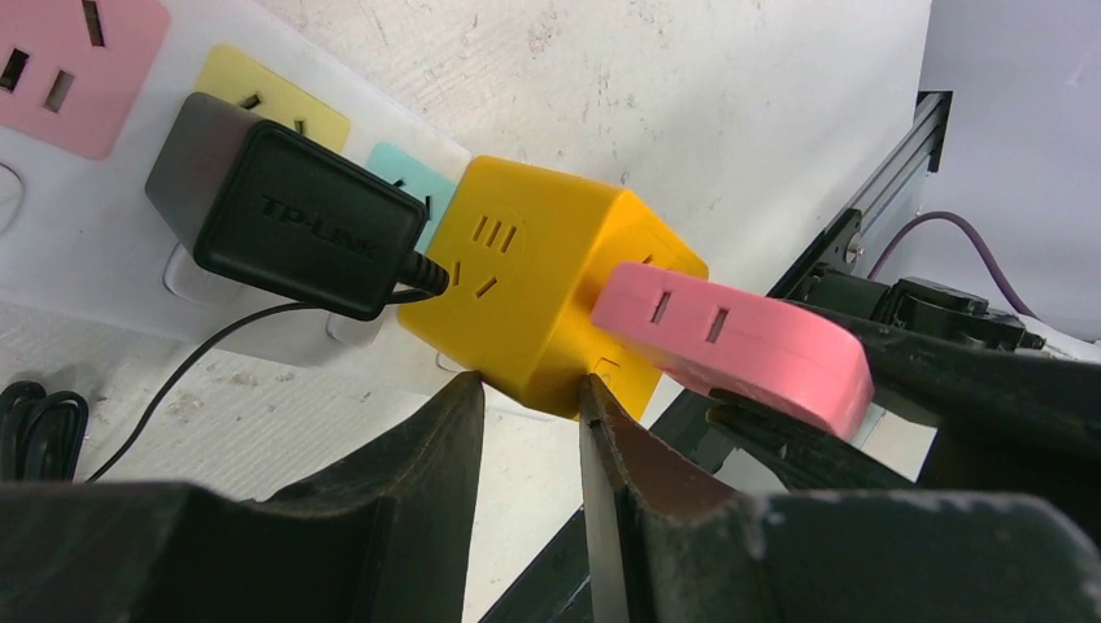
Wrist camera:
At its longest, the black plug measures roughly 69 mm.
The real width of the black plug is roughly 26 mm.
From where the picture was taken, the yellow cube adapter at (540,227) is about 145 mm away.
